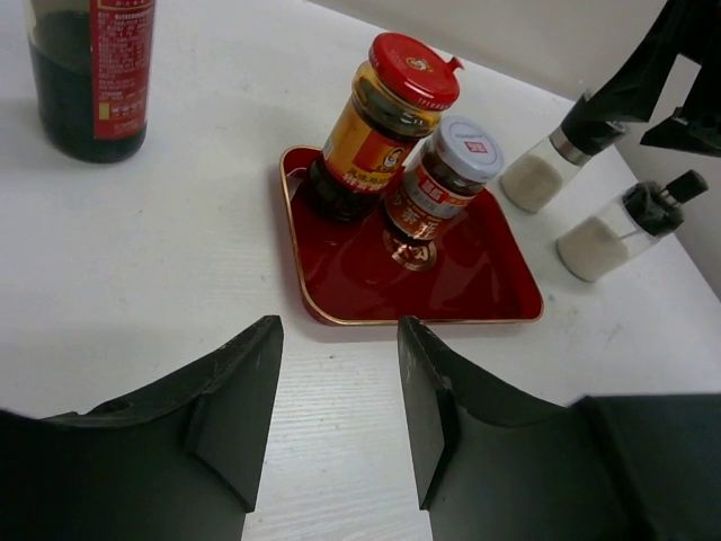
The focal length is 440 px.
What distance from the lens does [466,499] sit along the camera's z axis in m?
0.066

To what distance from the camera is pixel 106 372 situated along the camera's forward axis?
237 mm

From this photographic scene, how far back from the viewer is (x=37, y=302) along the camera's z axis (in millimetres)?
240

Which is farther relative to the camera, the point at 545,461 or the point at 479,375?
the point at 479,375

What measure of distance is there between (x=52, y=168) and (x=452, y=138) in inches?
10.98

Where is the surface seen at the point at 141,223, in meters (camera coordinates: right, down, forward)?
(-0.141, -0.035, 0.292)

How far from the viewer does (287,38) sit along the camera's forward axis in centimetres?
48.9

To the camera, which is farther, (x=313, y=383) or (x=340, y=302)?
(x=340, y=302)

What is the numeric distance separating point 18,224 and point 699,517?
1.052 feet

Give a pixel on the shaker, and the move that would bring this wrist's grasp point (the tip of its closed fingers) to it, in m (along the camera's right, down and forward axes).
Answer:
[542, 174], offset (0.214, -0.129, 0.330)

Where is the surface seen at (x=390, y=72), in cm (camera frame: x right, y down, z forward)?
(2.3, -12.3, 26.4)

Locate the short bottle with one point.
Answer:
(614, 236)

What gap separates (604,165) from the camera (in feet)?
2.311

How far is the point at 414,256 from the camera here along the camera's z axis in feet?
1.270

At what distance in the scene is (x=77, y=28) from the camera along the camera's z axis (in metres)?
0.223

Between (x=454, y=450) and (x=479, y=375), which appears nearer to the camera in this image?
(x=454, y=450)

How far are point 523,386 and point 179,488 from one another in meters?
0.351

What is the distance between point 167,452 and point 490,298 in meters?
0.374

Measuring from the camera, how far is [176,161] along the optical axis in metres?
0.331
